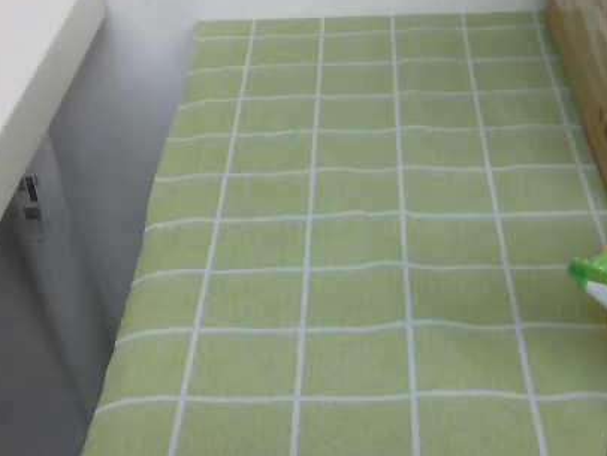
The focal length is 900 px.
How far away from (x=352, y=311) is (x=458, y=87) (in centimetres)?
20.9

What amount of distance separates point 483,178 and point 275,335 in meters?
0.157

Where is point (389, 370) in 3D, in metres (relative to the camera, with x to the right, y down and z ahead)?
(0.037, 0.061, 0.383)

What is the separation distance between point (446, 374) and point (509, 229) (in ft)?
0.341

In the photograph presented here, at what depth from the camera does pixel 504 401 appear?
36.7 centimetres

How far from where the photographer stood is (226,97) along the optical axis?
1.867 feet

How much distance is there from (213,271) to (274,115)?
0.466ft

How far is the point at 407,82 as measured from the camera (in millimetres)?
570

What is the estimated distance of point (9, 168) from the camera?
482 millimetres

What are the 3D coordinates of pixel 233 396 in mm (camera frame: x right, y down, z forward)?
(-29, 71, 378)

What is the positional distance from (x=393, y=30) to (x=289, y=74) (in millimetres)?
87

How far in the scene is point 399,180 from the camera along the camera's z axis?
1.607 ft

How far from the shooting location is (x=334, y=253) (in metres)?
0.445

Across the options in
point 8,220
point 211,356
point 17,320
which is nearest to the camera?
point 211,356

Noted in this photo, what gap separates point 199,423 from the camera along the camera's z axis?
0.368 meters

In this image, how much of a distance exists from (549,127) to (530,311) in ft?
0.506

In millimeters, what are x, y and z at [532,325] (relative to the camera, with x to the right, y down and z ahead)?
(102, 43, 399)

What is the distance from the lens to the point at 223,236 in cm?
46.1

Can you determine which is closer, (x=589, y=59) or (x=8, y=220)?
(x=589, y=59)

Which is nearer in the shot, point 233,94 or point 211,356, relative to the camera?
point 211,356

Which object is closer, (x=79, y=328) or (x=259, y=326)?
(x=259, y=326)

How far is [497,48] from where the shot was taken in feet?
1.953

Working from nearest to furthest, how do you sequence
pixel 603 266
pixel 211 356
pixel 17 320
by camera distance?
1. pixel 603 266
2. pixel 211 356
3. pixel 17 320
